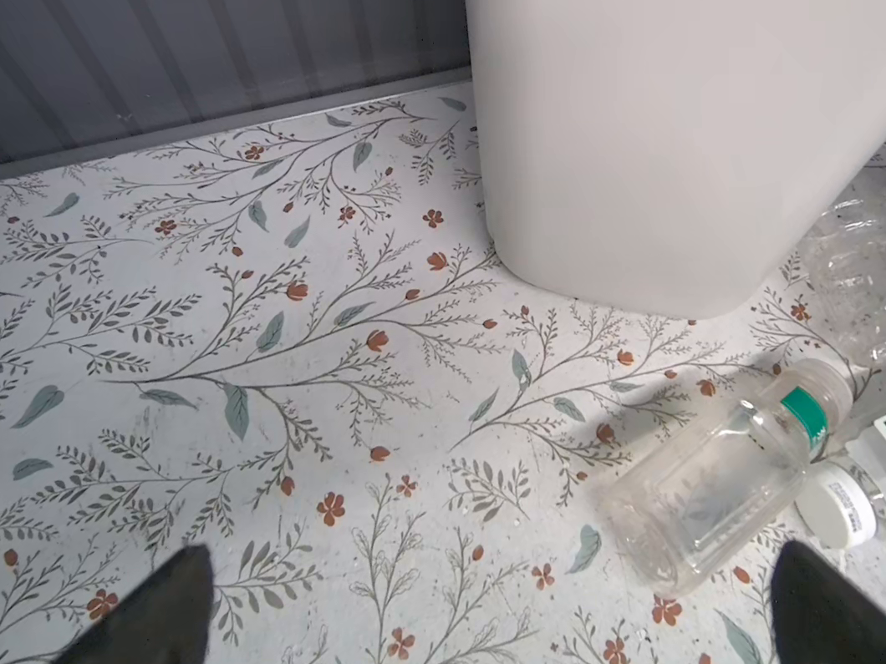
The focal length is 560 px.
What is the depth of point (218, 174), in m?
0.479
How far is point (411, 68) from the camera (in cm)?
57.8
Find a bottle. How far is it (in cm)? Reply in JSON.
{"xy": [680, 524], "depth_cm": 31.3}
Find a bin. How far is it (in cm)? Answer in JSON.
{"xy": [691, 93], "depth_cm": 23.7}
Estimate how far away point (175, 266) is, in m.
0.430
